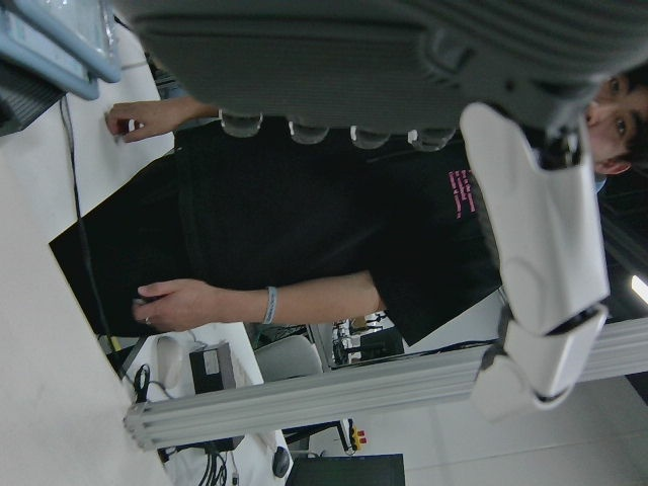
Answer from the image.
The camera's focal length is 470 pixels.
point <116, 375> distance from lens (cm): 72.9
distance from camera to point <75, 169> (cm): 79.5
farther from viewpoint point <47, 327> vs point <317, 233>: point <317, 233>
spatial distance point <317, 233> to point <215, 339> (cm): 56.3
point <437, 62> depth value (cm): 8.5
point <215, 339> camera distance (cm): 125.0
